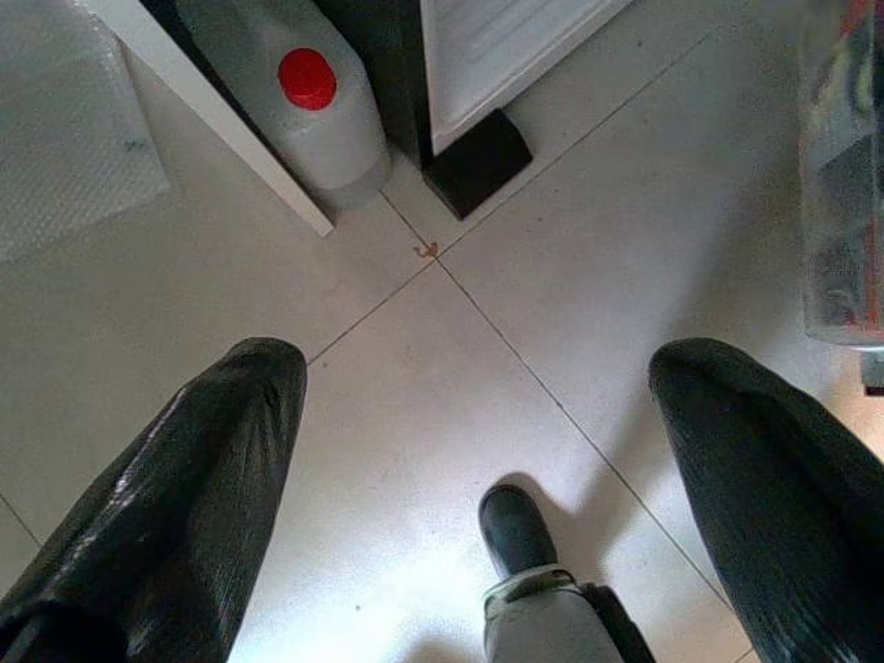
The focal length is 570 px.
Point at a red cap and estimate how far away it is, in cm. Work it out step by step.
Location: (311, 97)
Opposite edges: (283, 92), (331, 68)
Size in the image = √((331 − 283)² + (92 − 68)²) = 54 px
Actual size ≈ 4.3 cm
Depth = focal length × actual size ÷ size in the image = 570 × 4.3 ÷ 54 = 45.4 cm
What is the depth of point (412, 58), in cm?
42.9
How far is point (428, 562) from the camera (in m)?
0.630
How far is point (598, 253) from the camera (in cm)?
65.8
